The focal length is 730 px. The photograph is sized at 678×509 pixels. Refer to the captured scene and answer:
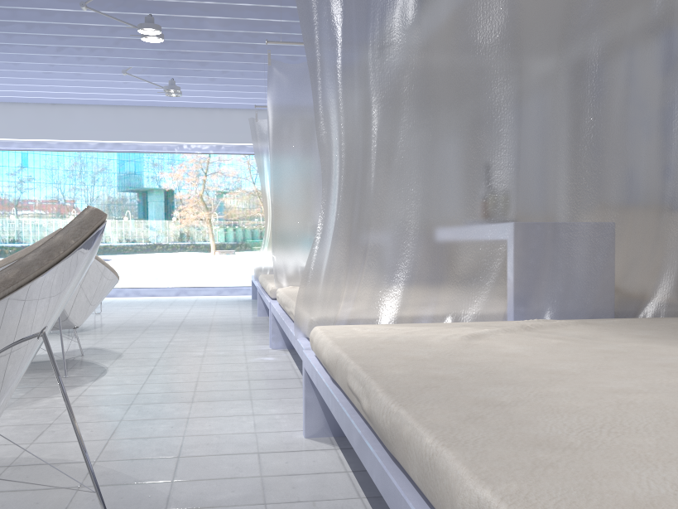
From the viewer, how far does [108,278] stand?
411 cm

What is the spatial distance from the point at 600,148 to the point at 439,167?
0.63 metres

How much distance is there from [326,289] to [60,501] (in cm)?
108

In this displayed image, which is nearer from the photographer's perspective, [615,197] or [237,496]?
[237,496]

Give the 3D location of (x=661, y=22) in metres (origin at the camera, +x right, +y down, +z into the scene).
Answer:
(1.22, -0.87, 2.75)

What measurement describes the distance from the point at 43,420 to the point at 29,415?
0.12 meters

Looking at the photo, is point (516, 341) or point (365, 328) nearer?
point (516, 341)

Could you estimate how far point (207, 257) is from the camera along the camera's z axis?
37.4ft

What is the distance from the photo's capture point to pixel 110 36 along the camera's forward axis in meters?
6.37

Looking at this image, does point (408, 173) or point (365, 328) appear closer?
point (365, 328)

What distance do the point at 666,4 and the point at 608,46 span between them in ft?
0.92

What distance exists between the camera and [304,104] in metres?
4.78

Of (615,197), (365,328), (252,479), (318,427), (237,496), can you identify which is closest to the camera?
(237,496)

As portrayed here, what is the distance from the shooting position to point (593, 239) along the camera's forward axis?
2.74m

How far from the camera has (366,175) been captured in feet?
8.62

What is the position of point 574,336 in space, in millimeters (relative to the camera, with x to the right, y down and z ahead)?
(671, 233, 2073)

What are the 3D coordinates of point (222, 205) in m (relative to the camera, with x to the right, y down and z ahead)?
(-1.80, -0.76, 11.42)

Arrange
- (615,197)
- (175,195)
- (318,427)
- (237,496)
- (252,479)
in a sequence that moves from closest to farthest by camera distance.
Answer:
(237,496) → (252,479) → (318,427) → (615,197) → (175,195)

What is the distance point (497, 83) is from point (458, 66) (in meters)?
0.15

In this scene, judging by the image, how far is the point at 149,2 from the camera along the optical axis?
5739mm

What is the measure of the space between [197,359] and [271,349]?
1.82 feet

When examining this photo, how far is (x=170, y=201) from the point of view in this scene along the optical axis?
11.3m

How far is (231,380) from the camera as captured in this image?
3.62m
